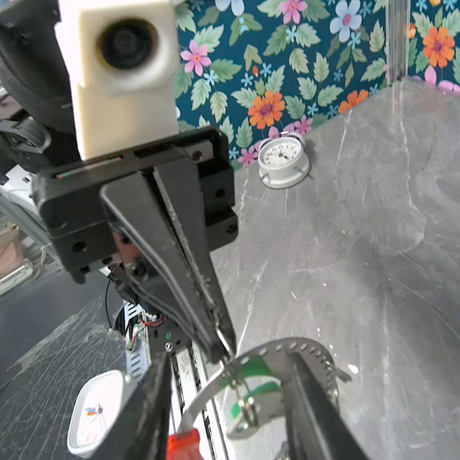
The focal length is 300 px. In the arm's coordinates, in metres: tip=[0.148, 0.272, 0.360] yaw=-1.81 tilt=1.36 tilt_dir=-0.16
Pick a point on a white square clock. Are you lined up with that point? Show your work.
White square clock: pixel (97, 410)
Where the gripper would land if it went straight down: below the picture
Gap right in the picture ≈ -0.308 m
Gap up in the picture ≈ 0.106 m
Picture right, in the arm's axes = (cos(yaw), sin(yaw)) = (cos(-1.81), sin(-1.81)) = (-0.237, -0.972)
Picture up, in the arm's axes = (-sin(yaw), cos(yaw)) = (0.972, -0.237)
Move = gap right * picture right + gap up * picture up = -0.308 * (-0.237, -0.972) + 0.106 * (0.972, -0.237) = (0.176, 0.274) m
Target = tip + move = (0.148, 0.272) + (0.176, 0.274) = (0.324, 0.546) m
Length of the move = sqrt(0.176^2 + 0.274^2) = 0.326 m
Lined up (within 0.02 m)? 0.326 >= 0.02, so no
